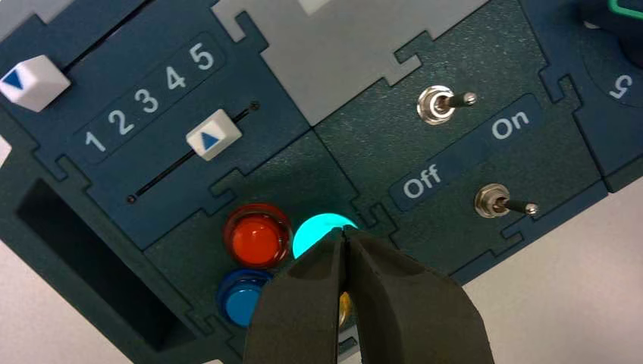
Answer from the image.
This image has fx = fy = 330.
Comparing the spot at pixel (493,327) and the spot at pixel (202,226), the more distant object is the spot at pixel (493,327).
In this image, the depth of the spot at pixel (361,258) is roughly 4in.
distance from the spot at pixel (446,76) to the spot at pixel (361,258) is roughly 3in
From the lens, the spot at pixel (293,80) is about 5in away.
